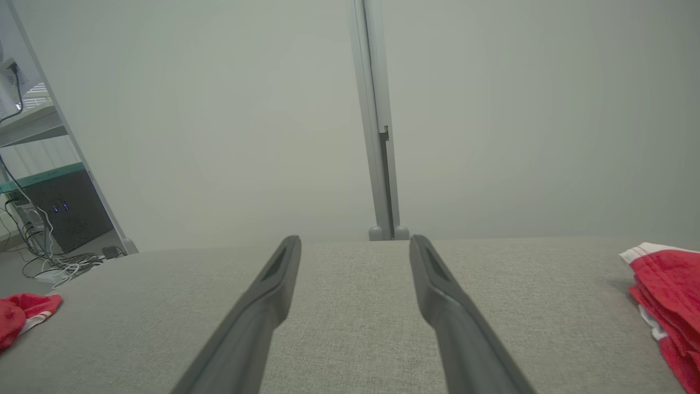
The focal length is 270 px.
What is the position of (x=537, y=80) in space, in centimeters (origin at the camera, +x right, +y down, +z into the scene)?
(37.4, -27.8, 52.4)

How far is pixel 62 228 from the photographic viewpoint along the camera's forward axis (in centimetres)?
153.4

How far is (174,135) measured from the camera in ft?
2.482

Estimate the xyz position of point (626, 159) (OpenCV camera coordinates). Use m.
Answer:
(0.577, -0.127, 0.539)

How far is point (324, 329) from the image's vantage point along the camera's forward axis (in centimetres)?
25.1

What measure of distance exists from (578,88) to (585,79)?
2.0 cm

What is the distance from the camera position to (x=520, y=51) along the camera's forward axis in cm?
51.1

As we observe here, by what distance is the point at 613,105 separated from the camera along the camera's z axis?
1.668ft

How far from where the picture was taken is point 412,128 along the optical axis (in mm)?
618

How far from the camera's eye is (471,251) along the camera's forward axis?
350 mm

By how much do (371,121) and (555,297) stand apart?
0.516 m

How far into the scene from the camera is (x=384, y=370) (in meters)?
0.204

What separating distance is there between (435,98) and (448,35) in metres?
0.117

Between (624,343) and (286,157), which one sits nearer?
(624,343)

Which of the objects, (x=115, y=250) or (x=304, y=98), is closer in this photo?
(x=304, y=98)

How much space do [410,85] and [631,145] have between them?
47.1 cm

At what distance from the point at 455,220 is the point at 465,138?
203 mm

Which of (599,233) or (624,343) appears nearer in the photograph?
(624,343)

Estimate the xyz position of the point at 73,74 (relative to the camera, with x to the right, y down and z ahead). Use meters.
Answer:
(-0.800, -0.422, 0.734)

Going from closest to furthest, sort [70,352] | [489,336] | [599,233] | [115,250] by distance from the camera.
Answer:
1. [489,336]
2. [70,352]
3. [599,233]
4. [115,250]

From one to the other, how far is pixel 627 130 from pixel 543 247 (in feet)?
1.404

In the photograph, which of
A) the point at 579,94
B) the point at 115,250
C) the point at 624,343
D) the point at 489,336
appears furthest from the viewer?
the point at 115,250

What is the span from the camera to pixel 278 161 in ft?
2.386
